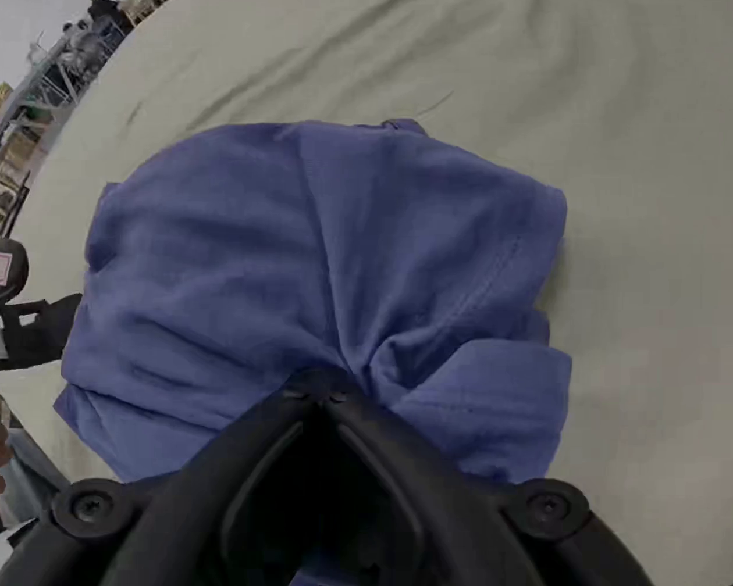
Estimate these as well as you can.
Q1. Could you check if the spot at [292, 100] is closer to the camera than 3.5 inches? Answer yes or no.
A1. No.

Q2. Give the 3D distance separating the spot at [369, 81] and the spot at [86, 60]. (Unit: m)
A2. 7.438 meters.

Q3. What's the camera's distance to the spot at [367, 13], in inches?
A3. 7.9 inches.

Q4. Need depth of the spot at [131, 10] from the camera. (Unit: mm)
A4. 2702 millimeters.

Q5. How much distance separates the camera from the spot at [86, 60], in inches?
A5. 139.0 inches.

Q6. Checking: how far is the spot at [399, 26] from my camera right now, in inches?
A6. 7.2 inches.

